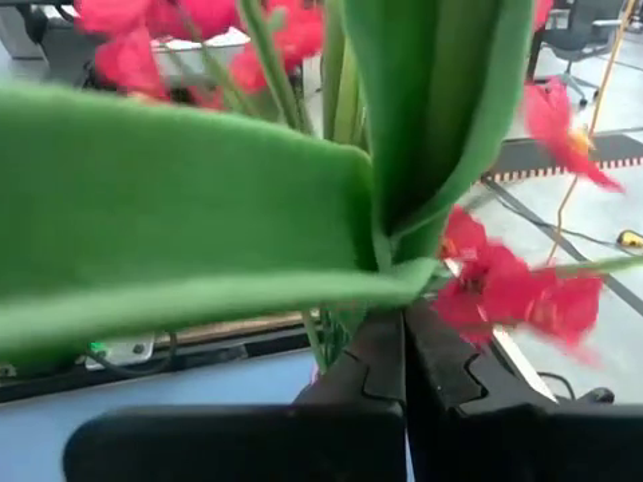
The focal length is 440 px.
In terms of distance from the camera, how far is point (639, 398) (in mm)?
1319

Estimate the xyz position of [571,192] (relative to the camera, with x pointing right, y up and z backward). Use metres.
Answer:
(1.534, 0.300, -2.516)

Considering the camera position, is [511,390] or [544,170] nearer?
[511,390]

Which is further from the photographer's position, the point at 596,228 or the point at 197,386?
the point at 596,228

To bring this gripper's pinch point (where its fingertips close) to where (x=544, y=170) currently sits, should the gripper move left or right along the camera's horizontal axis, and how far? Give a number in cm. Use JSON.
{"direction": "right", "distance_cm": 147.5}

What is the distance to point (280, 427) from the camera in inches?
1.33

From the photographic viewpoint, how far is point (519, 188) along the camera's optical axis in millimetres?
2569

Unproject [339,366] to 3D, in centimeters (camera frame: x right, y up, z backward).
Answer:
(0.3, -2.0, -6.8)

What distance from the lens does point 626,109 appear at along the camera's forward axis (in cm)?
356.1

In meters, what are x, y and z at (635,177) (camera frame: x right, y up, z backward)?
(2.071, 0.420, -2.657)

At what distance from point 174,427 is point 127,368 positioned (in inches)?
15.32

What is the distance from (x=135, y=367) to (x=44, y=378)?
0.070 metres

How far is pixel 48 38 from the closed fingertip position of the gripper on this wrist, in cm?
49.3

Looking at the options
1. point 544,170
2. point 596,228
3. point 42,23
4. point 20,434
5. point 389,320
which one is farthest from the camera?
point 544,170

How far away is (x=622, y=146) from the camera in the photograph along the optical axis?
304.7 cm

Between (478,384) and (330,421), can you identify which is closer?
(330,421)

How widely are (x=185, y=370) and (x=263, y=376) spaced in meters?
0.069

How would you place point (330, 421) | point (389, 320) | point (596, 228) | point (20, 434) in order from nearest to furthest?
point (330, 421) → point (389, 320) → point (20, 434) → point (596, 228)

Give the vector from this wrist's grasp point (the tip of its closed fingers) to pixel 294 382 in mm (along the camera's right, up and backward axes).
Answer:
(-43, -103, -268)

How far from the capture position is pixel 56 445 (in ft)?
1.098

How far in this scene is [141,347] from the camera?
1.274 feet

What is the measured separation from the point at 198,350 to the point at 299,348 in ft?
0.291

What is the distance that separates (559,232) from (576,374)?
951 millimetres

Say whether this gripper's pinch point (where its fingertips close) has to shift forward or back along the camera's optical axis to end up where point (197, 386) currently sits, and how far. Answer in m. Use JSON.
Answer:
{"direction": "forward", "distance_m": 0.267}

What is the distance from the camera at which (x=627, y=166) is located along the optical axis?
2804 mm

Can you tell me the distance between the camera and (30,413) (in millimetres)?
357

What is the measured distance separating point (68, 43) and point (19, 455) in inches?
14.51
